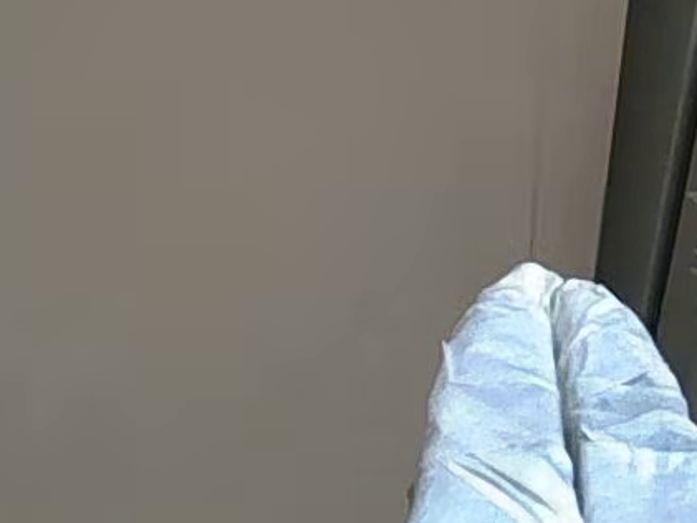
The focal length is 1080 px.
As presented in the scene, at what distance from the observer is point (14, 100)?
1.384 ft

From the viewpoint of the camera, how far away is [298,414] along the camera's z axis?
2.098 feet

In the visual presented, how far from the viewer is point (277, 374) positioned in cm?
60.6

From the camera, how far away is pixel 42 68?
422mm

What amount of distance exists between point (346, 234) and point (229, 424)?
125mm

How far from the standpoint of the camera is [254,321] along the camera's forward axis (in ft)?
1.869

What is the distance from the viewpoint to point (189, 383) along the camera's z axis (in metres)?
0.564

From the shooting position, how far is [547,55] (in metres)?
0.605

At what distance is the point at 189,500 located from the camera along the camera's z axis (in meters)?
0.619

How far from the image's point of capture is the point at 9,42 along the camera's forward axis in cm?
40.9

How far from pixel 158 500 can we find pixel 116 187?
20.7cm

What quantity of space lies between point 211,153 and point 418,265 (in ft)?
0.584

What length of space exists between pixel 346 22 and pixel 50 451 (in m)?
0.244

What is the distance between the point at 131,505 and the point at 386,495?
0.222 metres

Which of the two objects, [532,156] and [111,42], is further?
[532,156]

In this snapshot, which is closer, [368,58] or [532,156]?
[368,58]

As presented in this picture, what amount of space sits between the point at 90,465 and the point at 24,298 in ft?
0.390

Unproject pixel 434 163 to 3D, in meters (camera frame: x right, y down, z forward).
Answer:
(0.046, -0.053, 0.593)

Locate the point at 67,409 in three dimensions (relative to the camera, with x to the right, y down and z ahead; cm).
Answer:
(-13.2, 7.0, 52.2)

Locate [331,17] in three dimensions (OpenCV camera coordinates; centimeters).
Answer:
(-0.7, -10.7, 49.5)
